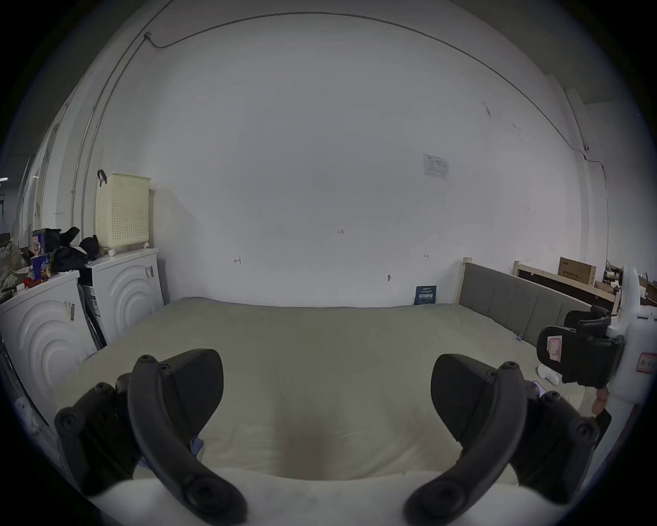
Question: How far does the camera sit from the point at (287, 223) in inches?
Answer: 44.4 inches

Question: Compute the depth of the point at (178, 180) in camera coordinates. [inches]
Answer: 39.7 inches

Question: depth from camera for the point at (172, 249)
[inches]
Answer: 42.9 inches

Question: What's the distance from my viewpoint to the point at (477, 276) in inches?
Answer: 41.2 inches

